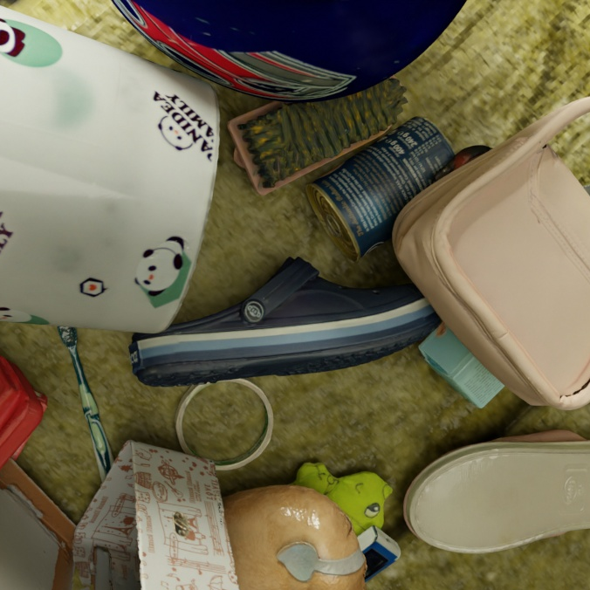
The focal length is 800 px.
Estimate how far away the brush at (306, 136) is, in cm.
64.1
